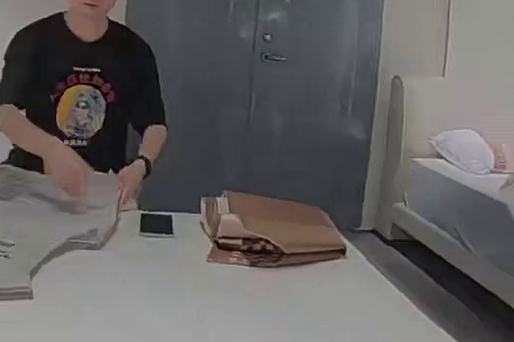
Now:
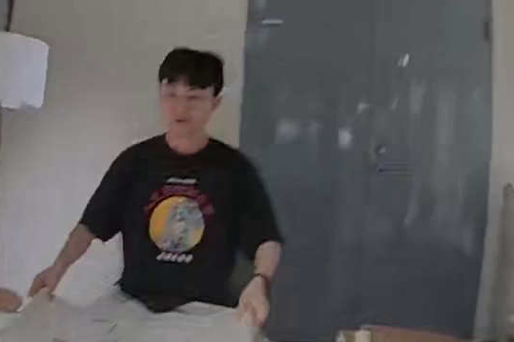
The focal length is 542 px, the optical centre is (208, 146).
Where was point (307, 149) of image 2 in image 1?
[195, 35]
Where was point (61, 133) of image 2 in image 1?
out of view
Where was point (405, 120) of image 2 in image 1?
[294, 9]
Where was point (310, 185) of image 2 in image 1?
[196, 71]
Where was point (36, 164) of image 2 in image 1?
out of view
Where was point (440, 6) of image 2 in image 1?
out of view
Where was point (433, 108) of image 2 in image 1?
out of view
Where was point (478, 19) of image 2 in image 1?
out of view
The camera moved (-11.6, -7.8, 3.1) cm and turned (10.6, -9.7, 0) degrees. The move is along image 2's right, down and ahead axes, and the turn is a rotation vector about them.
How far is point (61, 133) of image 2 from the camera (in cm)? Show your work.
In image 1: out of view, so can't triangulate
Depth by eye ≈ 296.9 cm
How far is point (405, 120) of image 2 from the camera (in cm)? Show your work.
In image 1: (294, 9)
Lens distortion: too large to triangulate
Depth by eye ≈ 288.4 cm
